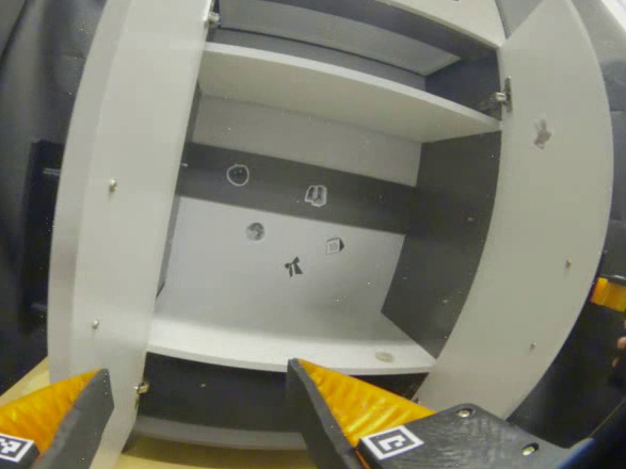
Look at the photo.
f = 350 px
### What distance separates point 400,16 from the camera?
0.443 metres

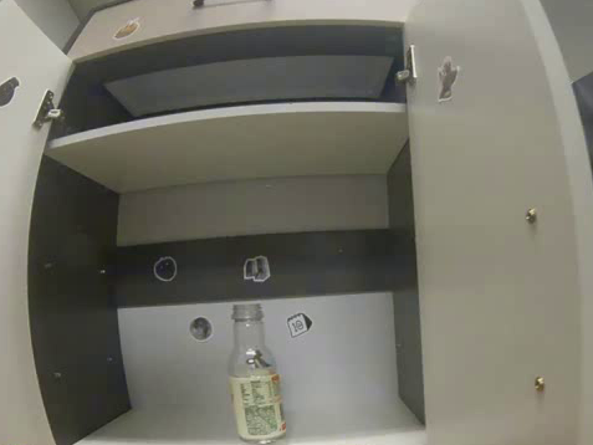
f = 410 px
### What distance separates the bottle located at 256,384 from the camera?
0.434 metres

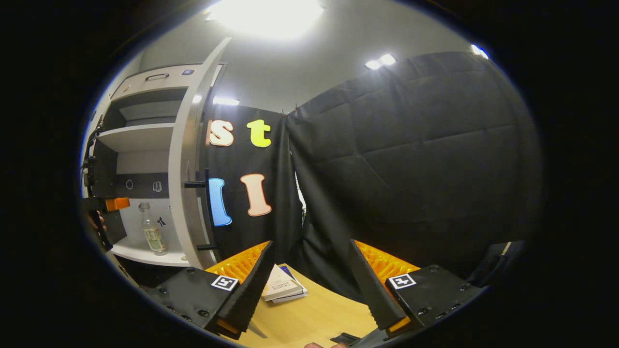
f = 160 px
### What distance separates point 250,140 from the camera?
1.037 metres

